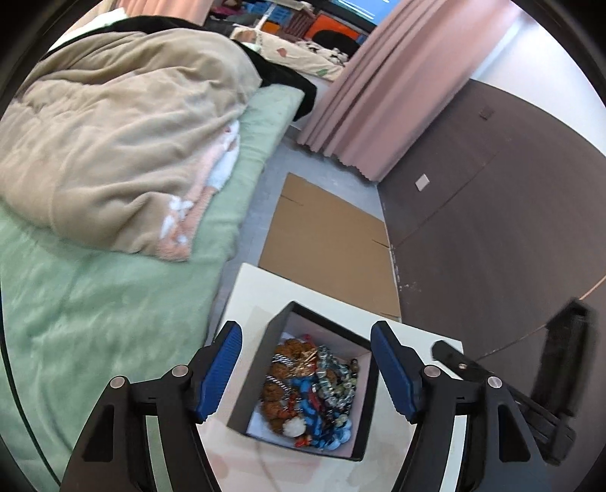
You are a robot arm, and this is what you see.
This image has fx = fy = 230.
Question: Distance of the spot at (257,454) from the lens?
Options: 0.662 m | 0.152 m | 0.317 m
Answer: 0.152 m

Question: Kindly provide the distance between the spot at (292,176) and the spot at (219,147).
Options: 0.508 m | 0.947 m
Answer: 0.947 m

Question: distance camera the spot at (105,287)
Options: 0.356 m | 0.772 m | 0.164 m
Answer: 0.164 m

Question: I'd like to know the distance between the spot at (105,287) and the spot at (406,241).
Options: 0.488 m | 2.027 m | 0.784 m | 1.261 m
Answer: 1.261 m

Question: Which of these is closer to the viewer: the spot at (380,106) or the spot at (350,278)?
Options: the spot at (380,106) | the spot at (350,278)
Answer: the spot at (350,278)

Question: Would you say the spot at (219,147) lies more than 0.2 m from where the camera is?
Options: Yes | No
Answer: Yes

